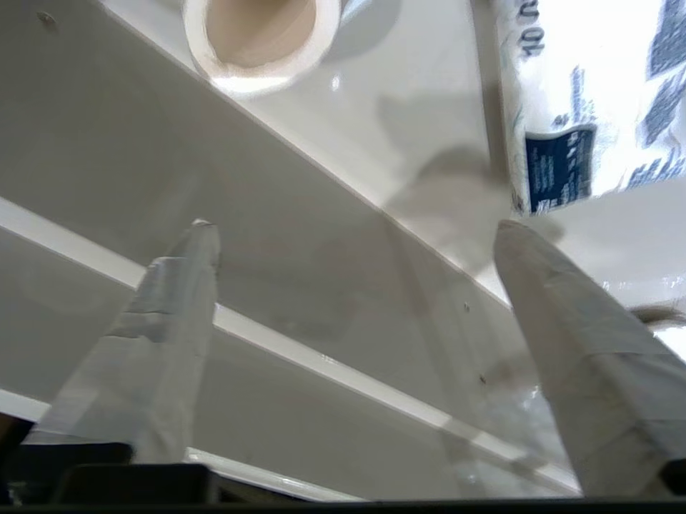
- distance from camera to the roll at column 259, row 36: 0.18 meters
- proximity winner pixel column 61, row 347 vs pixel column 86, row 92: pixel column 61, row 347
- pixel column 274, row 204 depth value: 0.27 meters
